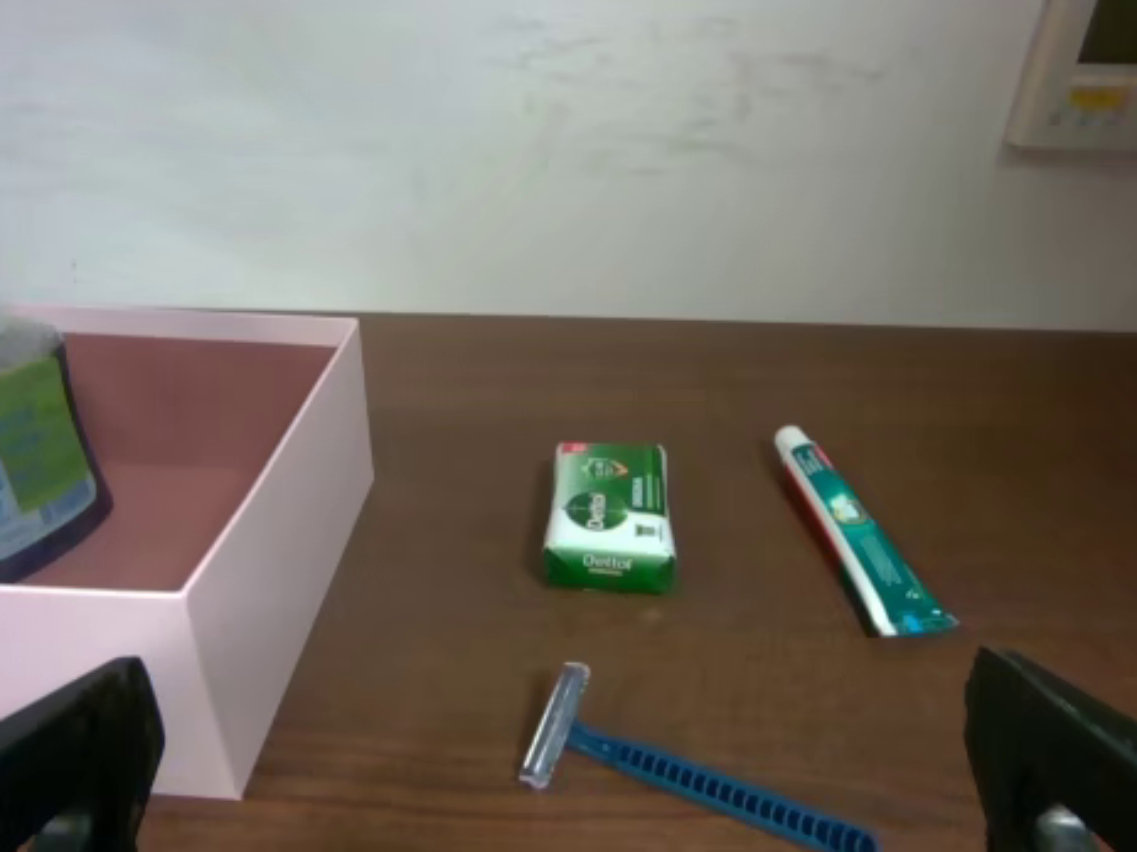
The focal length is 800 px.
closer: the toothpaste tube seen at <897, 599> or the blue razor ... The blue razor
Euclidean distance the toothpaste tube seen at <897, 599> to the blue razor seen at <678, 776> ... 133 millimetres
the green soap pack measured width ... 53 millimetres
camera depth of the green soap pack ... 347 millimetres
